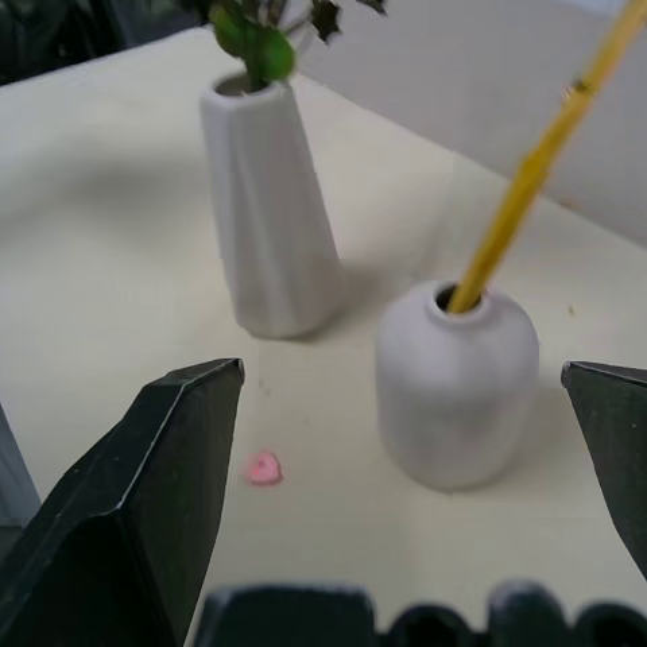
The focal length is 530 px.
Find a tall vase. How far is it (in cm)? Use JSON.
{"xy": [281, 262], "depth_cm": 28.6}
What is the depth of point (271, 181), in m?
0.260
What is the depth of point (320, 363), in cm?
31.4
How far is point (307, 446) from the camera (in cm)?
27.5
